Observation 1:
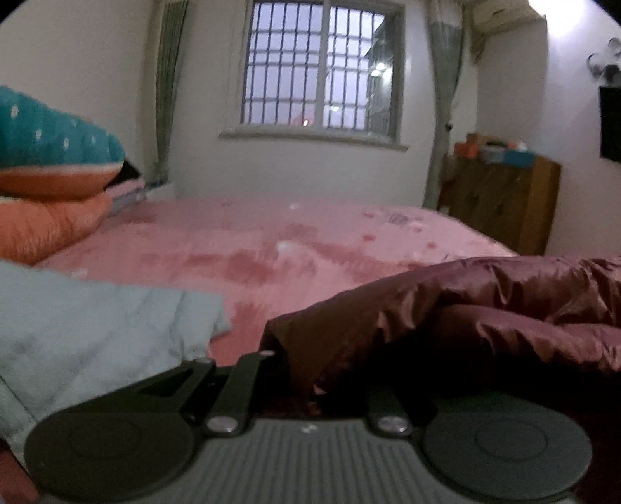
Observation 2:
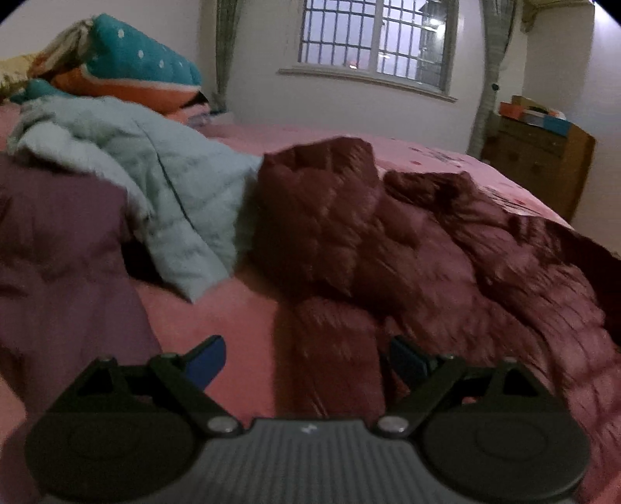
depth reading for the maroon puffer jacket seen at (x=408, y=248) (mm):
298
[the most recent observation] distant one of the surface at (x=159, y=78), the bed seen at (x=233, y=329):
surface at (x=159, y=78)
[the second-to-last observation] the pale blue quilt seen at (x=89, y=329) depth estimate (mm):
200
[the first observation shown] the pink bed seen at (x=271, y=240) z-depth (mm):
716
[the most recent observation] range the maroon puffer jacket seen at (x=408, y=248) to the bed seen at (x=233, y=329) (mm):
202
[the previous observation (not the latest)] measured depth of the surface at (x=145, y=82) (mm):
1669
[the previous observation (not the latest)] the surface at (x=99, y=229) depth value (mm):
769
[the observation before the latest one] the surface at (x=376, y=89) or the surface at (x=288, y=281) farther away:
surface at (x=376, y=89)
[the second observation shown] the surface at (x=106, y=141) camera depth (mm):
228
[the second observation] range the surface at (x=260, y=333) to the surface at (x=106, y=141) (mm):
264
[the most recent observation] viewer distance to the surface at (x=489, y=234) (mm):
407
